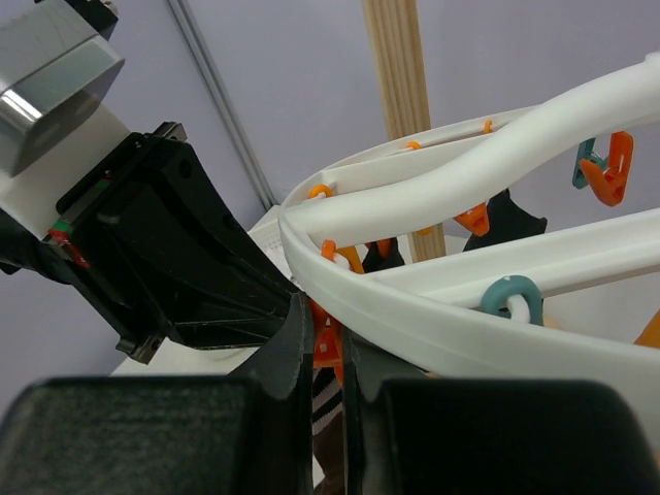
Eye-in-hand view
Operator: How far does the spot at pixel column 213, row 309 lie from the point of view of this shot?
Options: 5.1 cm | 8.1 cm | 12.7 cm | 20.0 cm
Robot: 20.0 cm
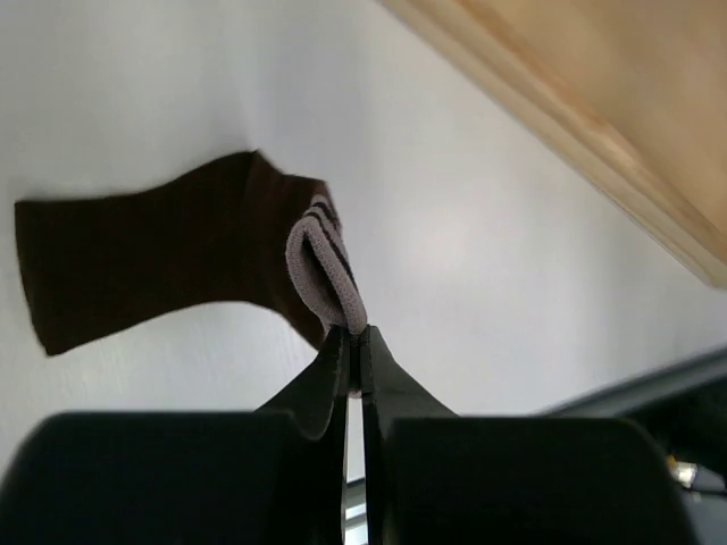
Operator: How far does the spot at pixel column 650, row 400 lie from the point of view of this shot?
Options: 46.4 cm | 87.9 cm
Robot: 46.4 cm
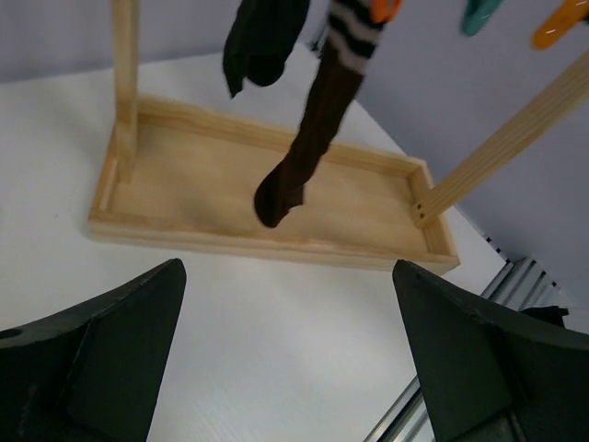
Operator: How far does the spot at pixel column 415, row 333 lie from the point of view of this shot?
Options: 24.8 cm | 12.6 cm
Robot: 12.6 cm
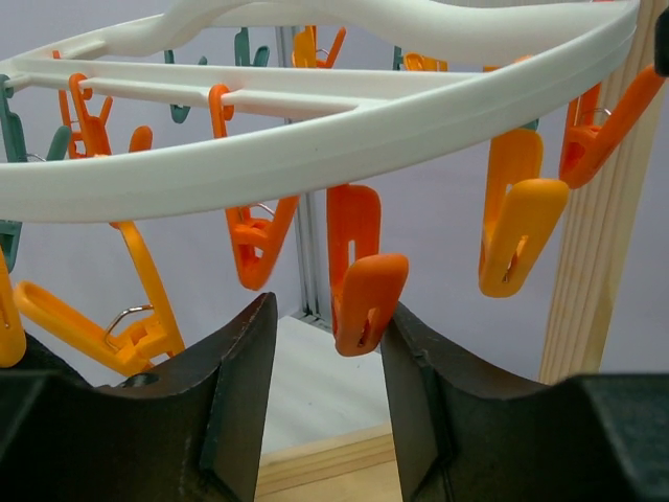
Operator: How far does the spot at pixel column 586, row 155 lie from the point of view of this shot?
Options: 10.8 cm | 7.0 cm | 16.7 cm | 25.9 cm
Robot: 16.7 cm
